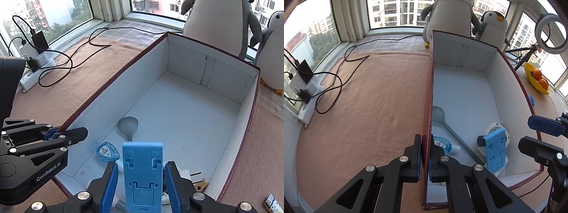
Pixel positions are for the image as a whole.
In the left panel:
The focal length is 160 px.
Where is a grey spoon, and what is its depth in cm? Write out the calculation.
Position in the image: (129, 126)
Endpoints: (123, 135), (131, 116)
Apparent size = sqrt((131 - 123)**2 + (135 - 116)**2) = 21 px
Real size ~ 3.7 cm
Depth = focal length * real size / apparent size = 160 * 3.7 / 21 = 28.2 cm
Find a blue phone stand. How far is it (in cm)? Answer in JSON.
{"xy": [142, 178], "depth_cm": 12.1}
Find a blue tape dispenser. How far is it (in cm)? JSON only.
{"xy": [108, 152], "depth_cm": 24.0}
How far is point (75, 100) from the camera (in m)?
0.329
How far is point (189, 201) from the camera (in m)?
0.075
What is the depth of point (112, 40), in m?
0.450
